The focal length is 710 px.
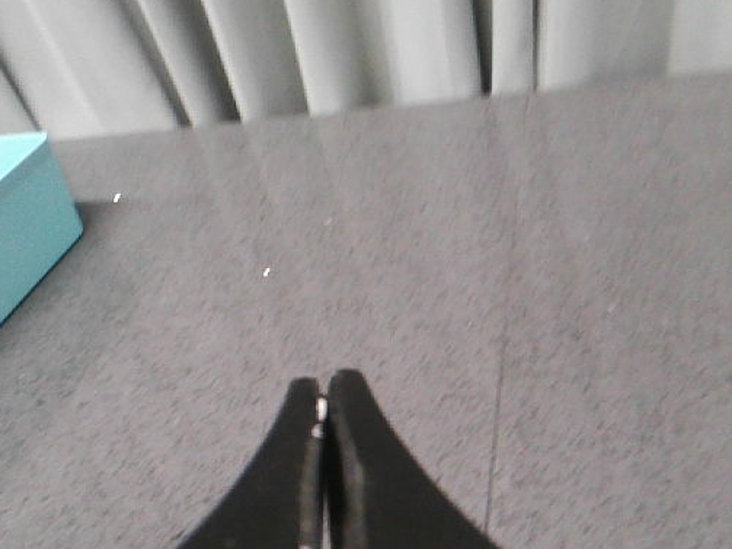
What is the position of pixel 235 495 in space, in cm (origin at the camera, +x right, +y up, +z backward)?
(-1.4, -2.4, -8.0)

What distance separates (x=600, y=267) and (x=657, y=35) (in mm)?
298

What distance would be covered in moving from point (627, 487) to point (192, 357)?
29.1 cm

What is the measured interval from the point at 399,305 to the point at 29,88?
0.592m

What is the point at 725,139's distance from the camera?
0.576 m

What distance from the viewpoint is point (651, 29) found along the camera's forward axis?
2.187 feet

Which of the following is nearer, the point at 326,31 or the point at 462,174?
the point at 462,174

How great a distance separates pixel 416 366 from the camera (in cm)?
46.1

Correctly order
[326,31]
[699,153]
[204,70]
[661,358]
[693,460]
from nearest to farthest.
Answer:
[693,460], [661,358], [699,153], [326,31], [204,70]

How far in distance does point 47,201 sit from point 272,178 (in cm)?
20.4

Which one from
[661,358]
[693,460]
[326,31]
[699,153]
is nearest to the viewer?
[693,460]

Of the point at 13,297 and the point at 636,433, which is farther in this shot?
the point at 13,297

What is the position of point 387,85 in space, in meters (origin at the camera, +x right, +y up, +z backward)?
(0.023, 0.200, -0.749)

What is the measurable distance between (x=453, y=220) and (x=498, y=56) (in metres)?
0.211

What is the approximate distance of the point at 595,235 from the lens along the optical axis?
52.2cm

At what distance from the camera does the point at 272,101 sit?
0.798 m

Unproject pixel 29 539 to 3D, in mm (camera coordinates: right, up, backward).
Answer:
(-196, -154, -420)

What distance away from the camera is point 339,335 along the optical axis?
497mm

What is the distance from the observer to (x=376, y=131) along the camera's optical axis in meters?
0.707

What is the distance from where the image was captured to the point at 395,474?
0.276ft

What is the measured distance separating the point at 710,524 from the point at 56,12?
739 mm

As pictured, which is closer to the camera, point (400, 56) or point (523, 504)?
point (523, 504)

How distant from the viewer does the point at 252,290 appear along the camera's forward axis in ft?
1.820
